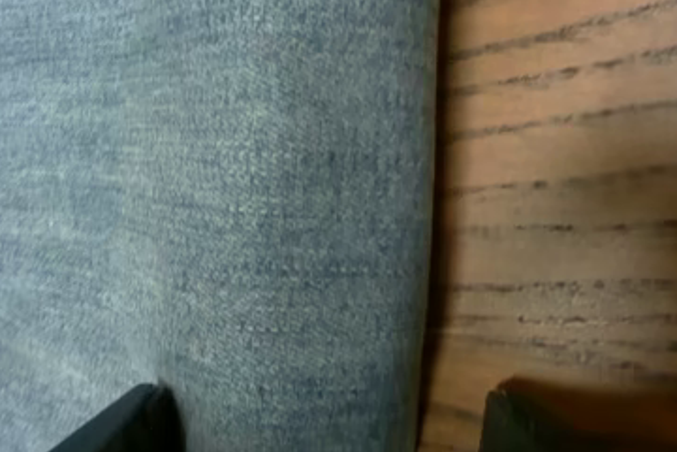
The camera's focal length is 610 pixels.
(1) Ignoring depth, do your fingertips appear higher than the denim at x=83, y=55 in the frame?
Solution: No.
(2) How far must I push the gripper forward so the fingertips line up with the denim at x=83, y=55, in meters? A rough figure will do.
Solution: Approximately 0.06 meters.
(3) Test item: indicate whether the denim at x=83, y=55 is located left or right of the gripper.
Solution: The denim at x=83, y=55? left.
